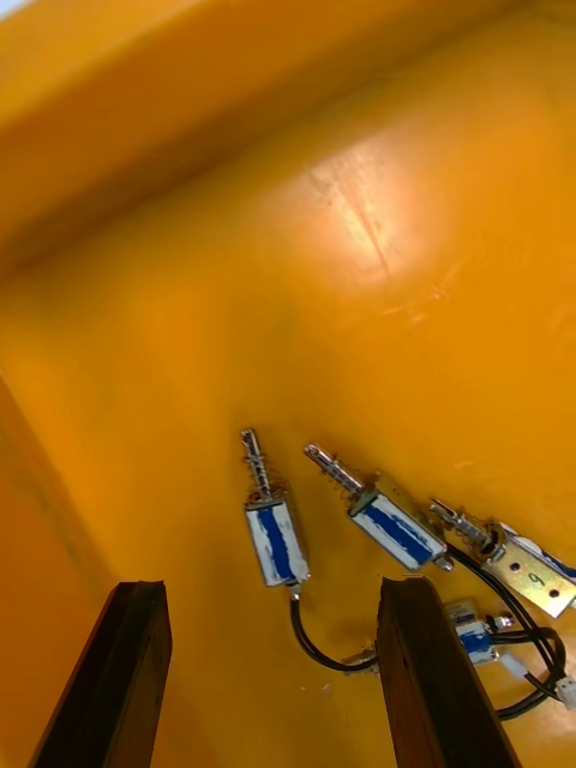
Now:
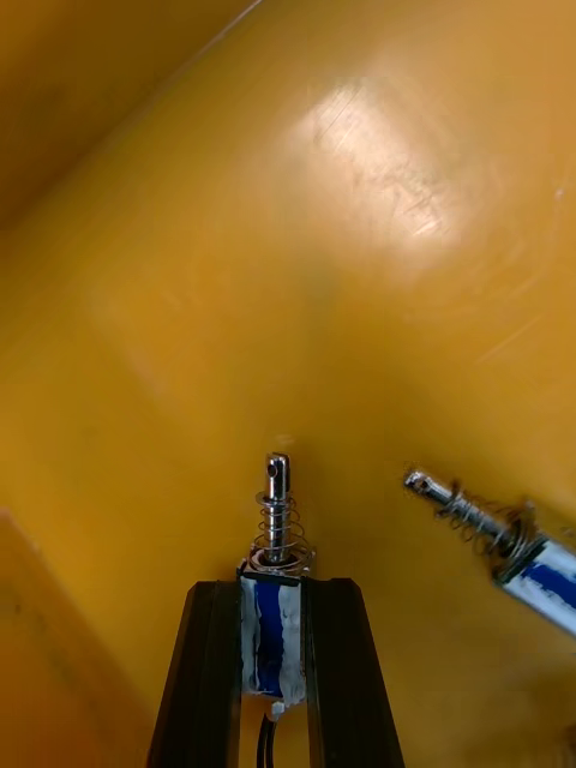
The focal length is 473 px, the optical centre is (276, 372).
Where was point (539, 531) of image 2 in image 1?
[376, 487]
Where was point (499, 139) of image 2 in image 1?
[394, 252]
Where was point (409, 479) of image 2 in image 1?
[307, 448]
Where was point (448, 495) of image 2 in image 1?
[329, 461]
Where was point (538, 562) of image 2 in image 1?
[373, 505]
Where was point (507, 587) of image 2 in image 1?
[354, 519]
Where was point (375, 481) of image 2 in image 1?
[288, 447]
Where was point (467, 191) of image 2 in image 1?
[370, 278]
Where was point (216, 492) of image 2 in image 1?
[184, 441]
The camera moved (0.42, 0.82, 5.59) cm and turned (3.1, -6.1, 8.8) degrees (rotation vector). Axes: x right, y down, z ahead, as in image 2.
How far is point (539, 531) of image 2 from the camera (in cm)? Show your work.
In image 1: (376, 487)
Lens distortion: small
Corrected for the turn = (376, 487) rotated by (-3.1, 6.1, -8.8) degrees = (451, 497)
Parallax in x = 451 - 539 = -88 px
Pixels from centre = 451 - 276 = 175 px
Depth = (focal length * move right - pixels from centre * move ahead) / parallax = (473 * 0.42 - 175 * 5.59) / (-88) = (198.66 - 978.25) / (-88) = -779.59 / (-88) = 8.9 cm
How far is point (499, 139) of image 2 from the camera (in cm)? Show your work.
In image 1: (394, 252)
Lens distortion: small
Corrected for the turn = (394, 252) rotated by (-3.1, 6.1, -8.8) degrees = (429, 255)
Parallax in y = 255 - 139 = 116 px
Pixels from centre = 255 - 372 = -117 px
Depth = (focal length * move down - pixels from centre * move ahead) / parallax = (473 * 0.82 - (-117) * 5.59) / 116 = (387.86 - (-654.03)) / 116 = 1041.89 / 116 = 9.0 cm
